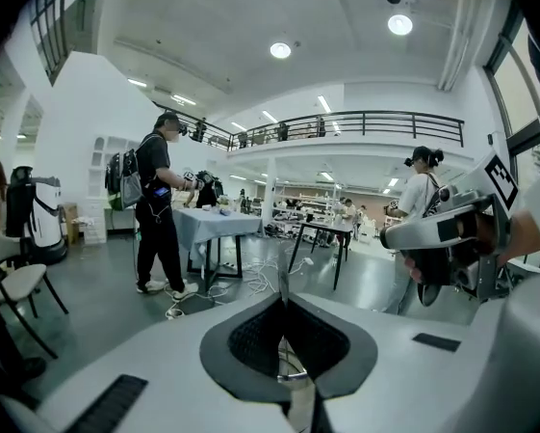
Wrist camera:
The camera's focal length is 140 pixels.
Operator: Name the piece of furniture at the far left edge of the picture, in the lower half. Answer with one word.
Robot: Chair
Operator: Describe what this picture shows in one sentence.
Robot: A wide-angle view past dark gripper jaws shows a bright, high-ceilinged workspace where people wearing headsets stand near tables, with cables on the floor and a railed upper level behind them.
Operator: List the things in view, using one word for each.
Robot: Gripper, people, headsets, backpack, tables, tablecloth, chair, cables, railing, lights, windows
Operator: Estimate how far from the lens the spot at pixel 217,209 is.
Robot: 5.4 feet
